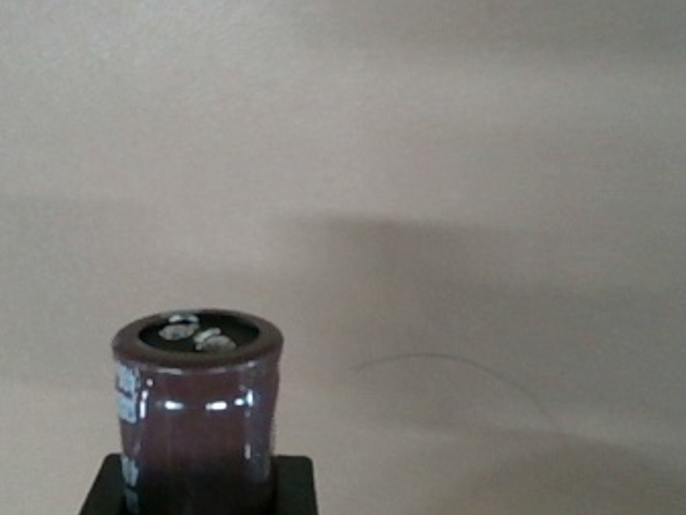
From this vantage point, how far off is the spot at (402,324) (cm)?
About 23.2 cm
Depth estimate for the spot at (226,436), please. Measure in cm.
About 12.7 cm
Do you see a dark brown cylindrical capacitor anywhere? (yes/no)
Yes
